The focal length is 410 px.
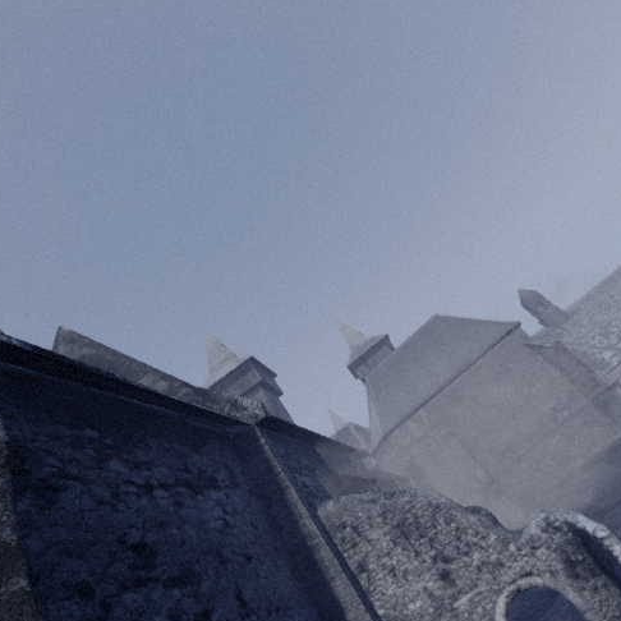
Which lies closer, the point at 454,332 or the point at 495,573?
the point at 495,573

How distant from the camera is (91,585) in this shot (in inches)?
151

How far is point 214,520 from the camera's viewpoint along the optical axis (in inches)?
256

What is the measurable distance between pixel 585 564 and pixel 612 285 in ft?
130

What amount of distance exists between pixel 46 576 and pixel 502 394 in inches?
923

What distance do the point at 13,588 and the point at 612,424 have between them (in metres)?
25.1

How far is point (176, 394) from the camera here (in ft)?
34.8

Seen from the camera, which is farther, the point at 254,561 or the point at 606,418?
the point at 606,418

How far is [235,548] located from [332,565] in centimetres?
259

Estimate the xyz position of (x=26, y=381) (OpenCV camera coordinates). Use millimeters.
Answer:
(-3552, 910, 5052)

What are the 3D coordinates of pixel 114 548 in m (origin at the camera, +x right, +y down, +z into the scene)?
(-2.15, 2.64, 4.38)

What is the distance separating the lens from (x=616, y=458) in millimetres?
18963

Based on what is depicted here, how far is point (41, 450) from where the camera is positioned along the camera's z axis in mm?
4484

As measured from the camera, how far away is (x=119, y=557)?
4.35 meters

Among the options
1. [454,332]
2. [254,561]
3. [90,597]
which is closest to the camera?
[90,597]

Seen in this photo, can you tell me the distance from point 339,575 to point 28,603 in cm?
737

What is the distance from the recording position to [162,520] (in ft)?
17.7

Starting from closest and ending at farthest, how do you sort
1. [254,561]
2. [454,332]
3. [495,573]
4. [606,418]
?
[254,561]
[495,573]
[606,418]
[454,332]

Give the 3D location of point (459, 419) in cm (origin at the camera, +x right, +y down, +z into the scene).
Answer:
(856, 641, 2339)

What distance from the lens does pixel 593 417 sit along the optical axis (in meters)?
20.6

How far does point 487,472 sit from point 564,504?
435 centimetres

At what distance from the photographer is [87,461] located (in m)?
4.97

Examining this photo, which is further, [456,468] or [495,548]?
[456,468]
